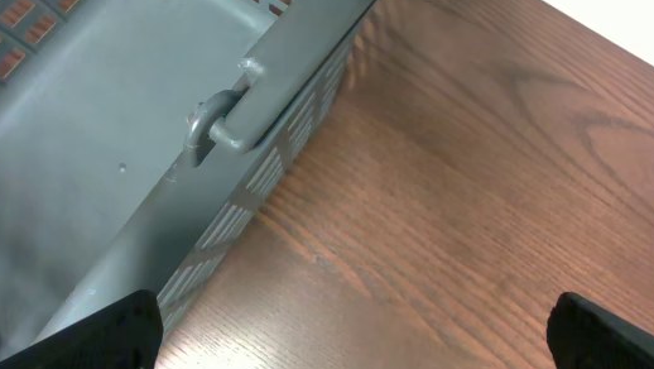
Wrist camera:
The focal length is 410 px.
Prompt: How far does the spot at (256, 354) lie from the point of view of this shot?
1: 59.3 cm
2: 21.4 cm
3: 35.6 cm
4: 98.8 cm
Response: 3

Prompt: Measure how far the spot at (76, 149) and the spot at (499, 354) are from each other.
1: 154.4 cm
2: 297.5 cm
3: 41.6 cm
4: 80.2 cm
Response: 3

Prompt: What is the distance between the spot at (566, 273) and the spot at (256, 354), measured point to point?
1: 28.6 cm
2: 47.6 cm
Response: 1

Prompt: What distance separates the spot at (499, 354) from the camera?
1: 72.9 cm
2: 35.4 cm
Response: 2

